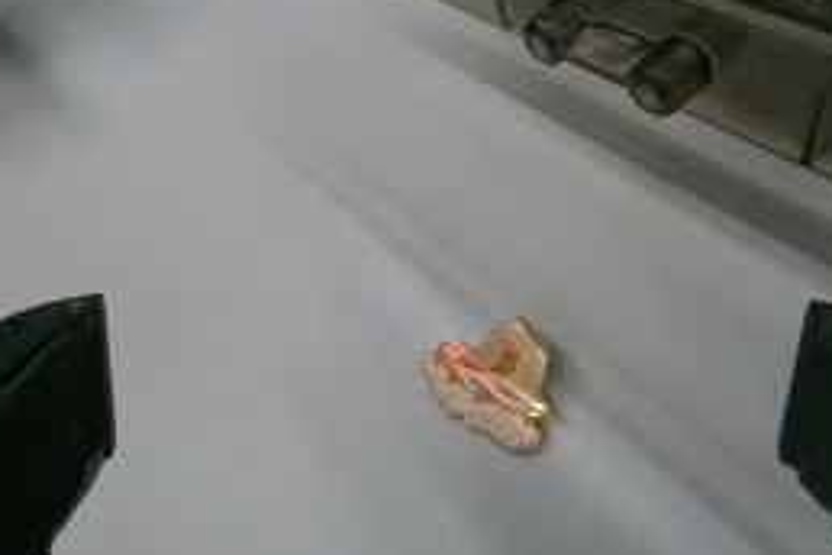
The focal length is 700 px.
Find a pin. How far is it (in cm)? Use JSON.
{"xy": [485, 382], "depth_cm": 18.4}
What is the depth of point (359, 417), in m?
0.20
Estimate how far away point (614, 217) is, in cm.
20.5
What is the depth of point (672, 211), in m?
0.20
